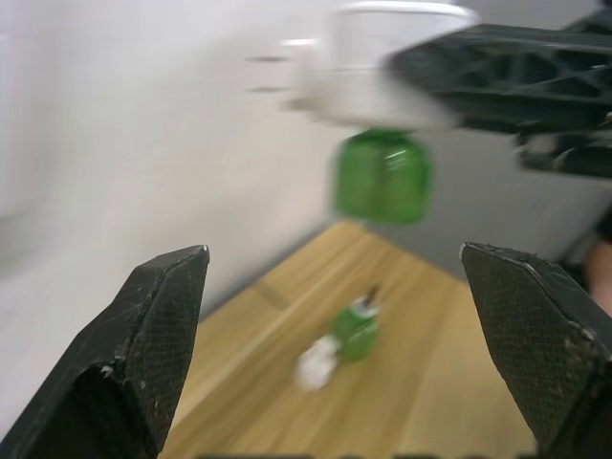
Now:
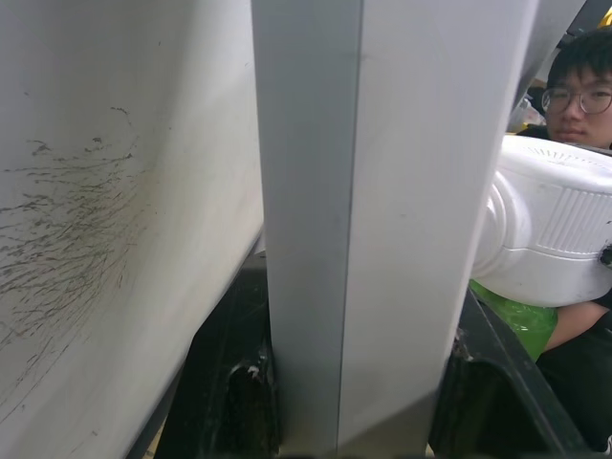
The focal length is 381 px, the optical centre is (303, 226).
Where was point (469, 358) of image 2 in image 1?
moved
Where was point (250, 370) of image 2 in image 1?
on the gripper
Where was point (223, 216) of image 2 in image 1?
[230, 156]
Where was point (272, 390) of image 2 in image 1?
on the gripper
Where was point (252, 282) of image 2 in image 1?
on the gripper
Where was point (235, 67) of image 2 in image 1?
out of view
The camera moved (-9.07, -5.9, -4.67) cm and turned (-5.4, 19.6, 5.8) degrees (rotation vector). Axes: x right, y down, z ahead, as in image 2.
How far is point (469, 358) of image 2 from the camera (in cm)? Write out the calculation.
Match in image 1: it moved, so can't triangulate
Depth ≈ 5.7 cm
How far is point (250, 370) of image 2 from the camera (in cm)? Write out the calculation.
Match in image 1: it moves with the camera, so can't triangulate
Depth ≈ 5.6 cm
